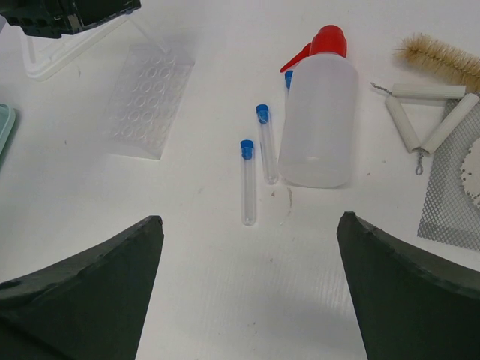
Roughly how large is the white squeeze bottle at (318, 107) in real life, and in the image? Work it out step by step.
Physical span ≈ 14.4 cm
Edge pixels: (316, 187), (320, 30)
Span in pixels = √((320 − 316)² + (187 − 30)²) = 157 px
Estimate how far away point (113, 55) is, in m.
0.46
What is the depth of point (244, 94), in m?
0.35
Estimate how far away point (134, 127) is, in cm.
39.2
